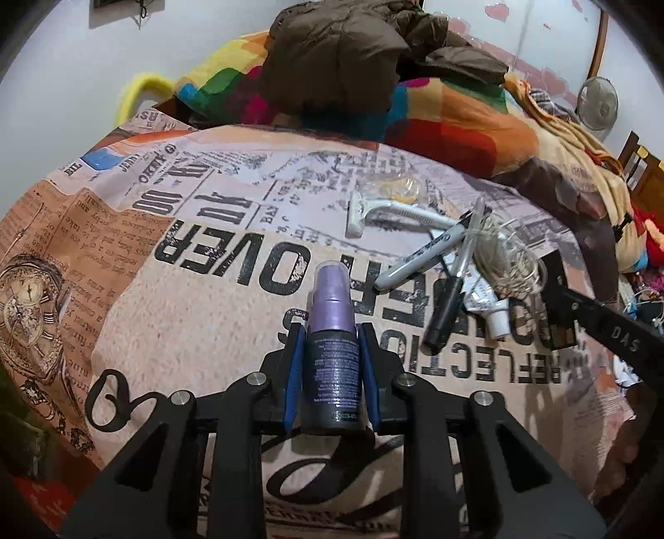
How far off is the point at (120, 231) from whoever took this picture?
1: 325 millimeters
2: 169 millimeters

2

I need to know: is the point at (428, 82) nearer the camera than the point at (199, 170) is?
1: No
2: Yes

1

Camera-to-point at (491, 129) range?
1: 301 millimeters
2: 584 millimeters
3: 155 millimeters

1

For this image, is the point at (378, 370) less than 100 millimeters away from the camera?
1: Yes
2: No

1

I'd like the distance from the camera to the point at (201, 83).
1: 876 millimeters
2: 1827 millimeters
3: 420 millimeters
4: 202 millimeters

3

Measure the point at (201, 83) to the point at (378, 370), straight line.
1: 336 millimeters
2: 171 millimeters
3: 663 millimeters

3

